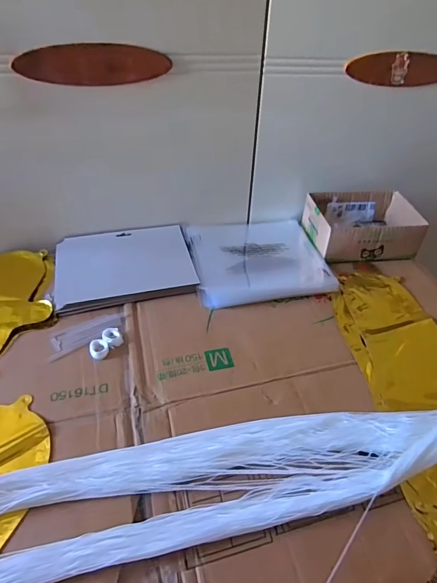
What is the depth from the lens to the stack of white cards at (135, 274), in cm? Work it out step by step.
Opposite edges: (54, 278), (190, 253)
Real span across the view ≈ 21.6 cm
Span in pixels = sqrt((190 - 54)^2 + (278 - 253)^2) = 138 px
Focal length ≈ 390 px
Depth = focal length * real span / span in pixels = 390 * 21.6 / 138 = 61.0 cm
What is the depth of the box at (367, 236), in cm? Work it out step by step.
Opposite edges: (302, 228), (429, 225)
Real span across the view ≈ 22.8 cm
Span in pixels = sqrt((429 - 302)^2 + (228 - 225)^2) = 127 px
Depth = focal length * real span / span in pixels = 390 * 22.8 / 127 = 70.0 cm
